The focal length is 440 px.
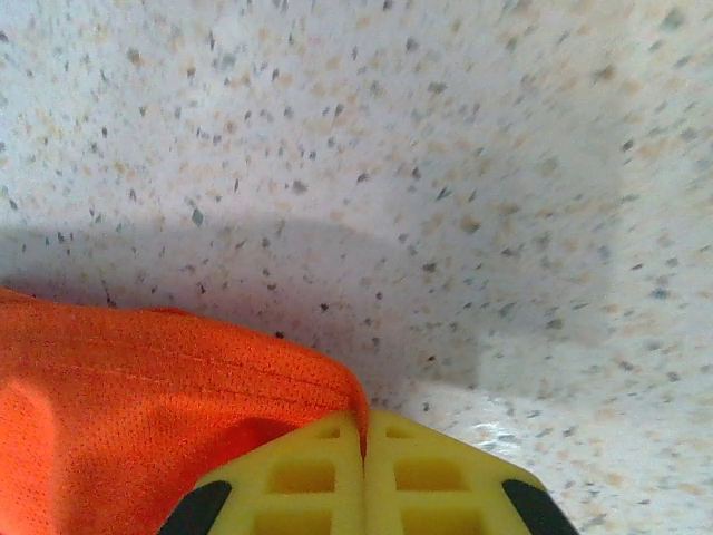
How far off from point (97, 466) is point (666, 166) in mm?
149

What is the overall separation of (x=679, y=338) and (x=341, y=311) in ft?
0.246

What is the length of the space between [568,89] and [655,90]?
0.054 feet

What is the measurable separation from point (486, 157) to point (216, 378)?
78 millimetres

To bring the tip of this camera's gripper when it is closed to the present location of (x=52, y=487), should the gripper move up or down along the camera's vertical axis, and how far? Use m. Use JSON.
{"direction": "down", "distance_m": 0.022}

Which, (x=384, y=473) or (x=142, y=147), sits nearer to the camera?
(x=384, y=473)

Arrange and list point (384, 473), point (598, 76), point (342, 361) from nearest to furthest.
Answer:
point (384, 473)
point (598, 76)
point (342, 361)

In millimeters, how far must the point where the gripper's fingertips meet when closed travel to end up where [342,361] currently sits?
21

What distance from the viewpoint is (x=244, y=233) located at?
10.9cm

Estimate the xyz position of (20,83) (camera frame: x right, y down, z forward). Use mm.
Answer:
(-89, -50, 114)

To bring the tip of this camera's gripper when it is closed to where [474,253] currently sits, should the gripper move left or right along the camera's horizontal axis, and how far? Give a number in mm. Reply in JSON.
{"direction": "right", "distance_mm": 25}

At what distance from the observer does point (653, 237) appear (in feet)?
0.298

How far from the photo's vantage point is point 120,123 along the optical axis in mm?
110

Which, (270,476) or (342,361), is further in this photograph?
(342,361)

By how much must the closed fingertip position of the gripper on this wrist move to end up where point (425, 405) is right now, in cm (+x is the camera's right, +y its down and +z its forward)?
(1.5, -0.2, 1.4)

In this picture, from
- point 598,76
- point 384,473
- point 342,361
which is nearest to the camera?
point 384,473

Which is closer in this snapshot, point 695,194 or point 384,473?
point 384,473

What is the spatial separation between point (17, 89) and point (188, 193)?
5.6cm

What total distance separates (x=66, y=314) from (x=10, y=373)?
0.069 feet

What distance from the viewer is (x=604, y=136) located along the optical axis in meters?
0.089

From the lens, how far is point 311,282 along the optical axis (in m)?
0.108

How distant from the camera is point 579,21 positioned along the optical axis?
8.7cm

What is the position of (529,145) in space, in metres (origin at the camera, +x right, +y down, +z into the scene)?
(0.037, -0.027, 0.092)

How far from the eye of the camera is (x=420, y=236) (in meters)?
0.100

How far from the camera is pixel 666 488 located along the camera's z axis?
0.325 ft

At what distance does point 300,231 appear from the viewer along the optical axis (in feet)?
0.347

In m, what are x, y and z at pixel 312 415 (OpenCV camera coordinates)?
(-0.010, 0.032, 0.098)
